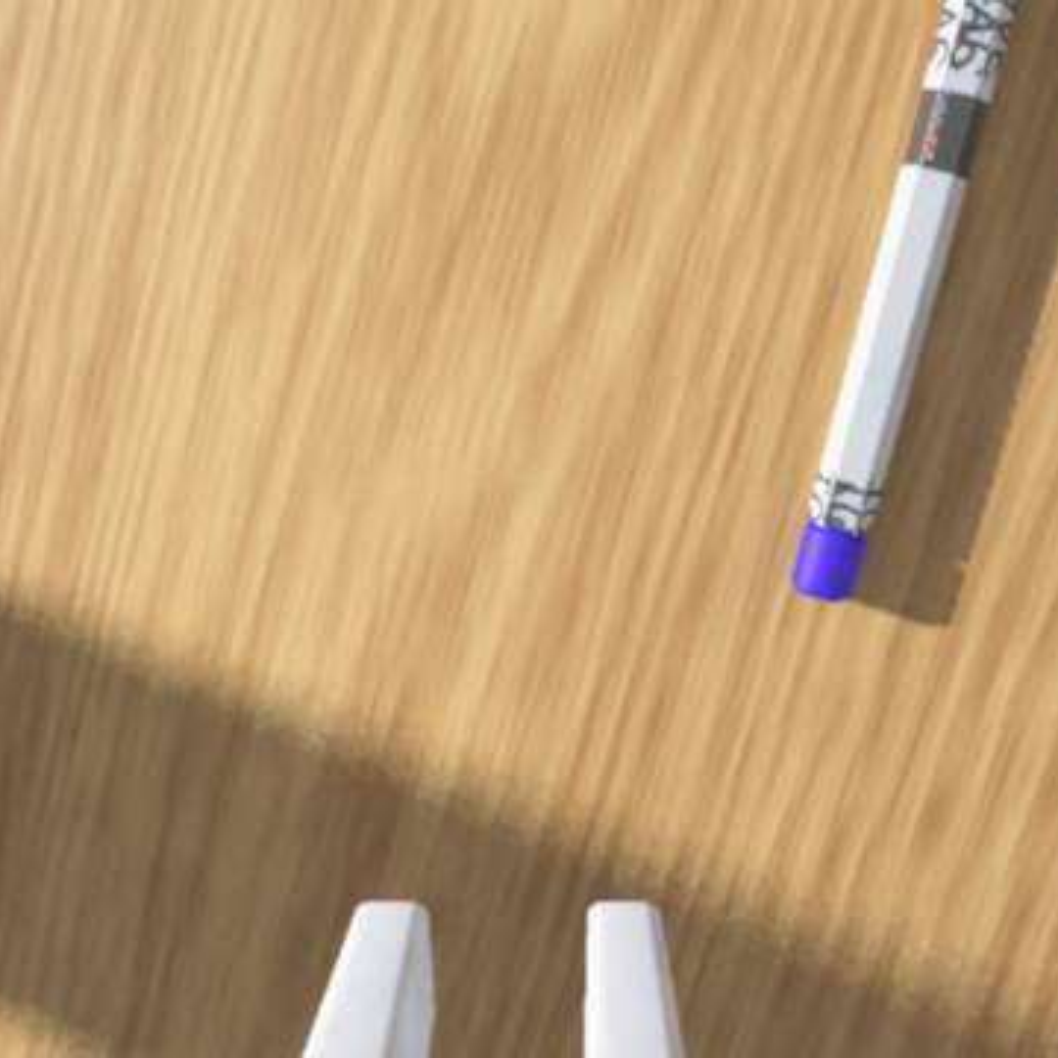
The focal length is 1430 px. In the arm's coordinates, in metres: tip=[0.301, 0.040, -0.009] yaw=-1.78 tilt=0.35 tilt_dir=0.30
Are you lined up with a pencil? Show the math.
Pencil: at (900, 295)
Going straight down, the gripper lands at: (645, 719)
Error right in the image ≈ 0.036 m
Error up in the image ≈ 0.065 m
Image right, in the arm's axes = (cos(yaw), sin(yaw)) = (cos(-1.78), sin(-1.78)) = (-0.208, -0.978)
Image up, in the arm's axes = (-sin(yaw), cos(yaw)) = (0.978, -0.208)
Move = error right × image right + error up × image up = 0.036 × (-0.208, -0.978) + 0.065 × (0.978, -0.208) = (0.056, -0.049) m
Goal = tip + move = (0.301, 0.040) + (0.056, -0.049) = (0.357, -0.009) m
Distance to move = √(0.056² + (-0.049)²) = 0.074 m
Lined up (within 0.02 m)? 0.074 ≥ 0.02, so no
